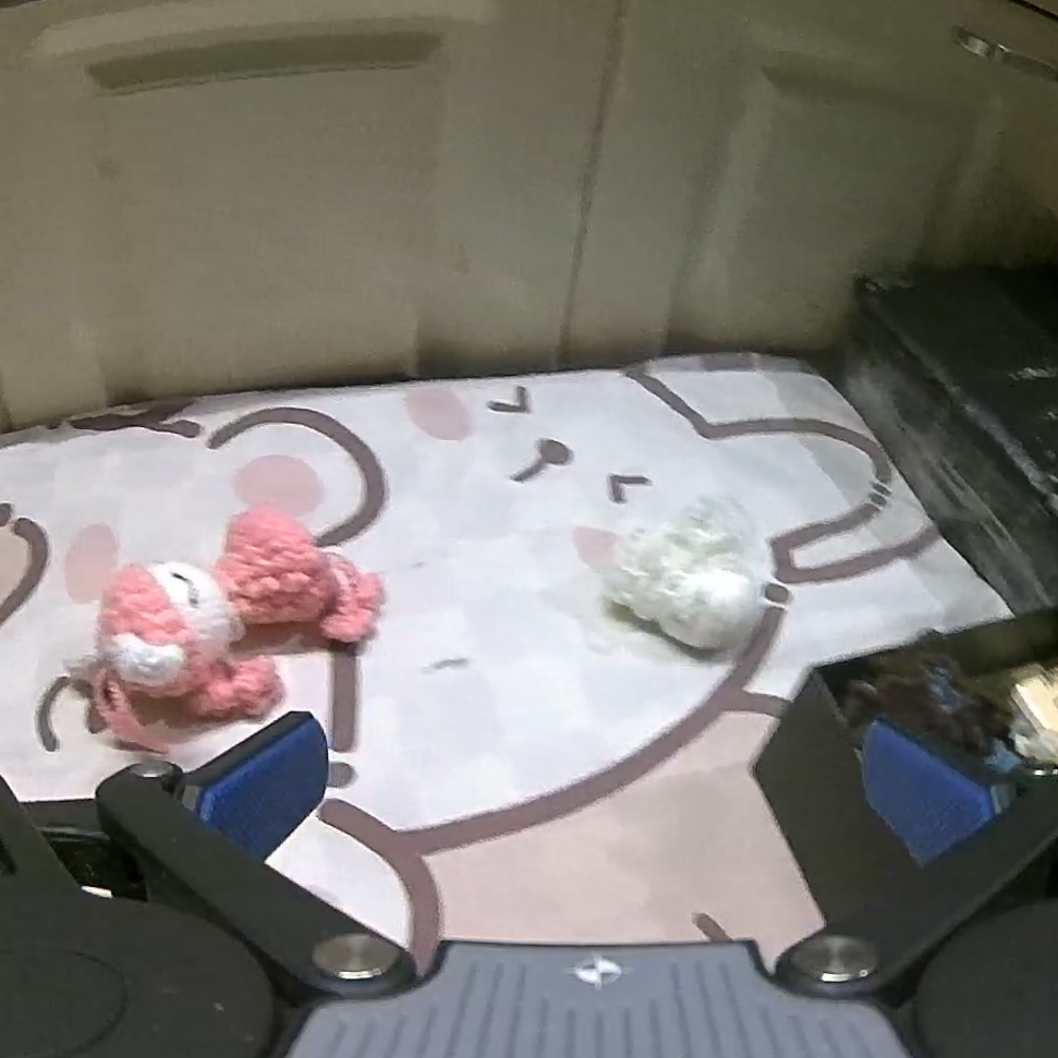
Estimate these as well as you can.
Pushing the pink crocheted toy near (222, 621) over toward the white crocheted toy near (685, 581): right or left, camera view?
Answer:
Right.
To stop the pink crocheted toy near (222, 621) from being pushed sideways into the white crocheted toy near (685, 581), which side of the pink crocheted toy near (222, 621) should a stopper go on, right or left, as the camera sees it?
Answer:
Right.
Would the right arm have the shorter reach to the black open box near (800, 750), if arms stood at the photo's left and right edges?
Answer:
Yes.
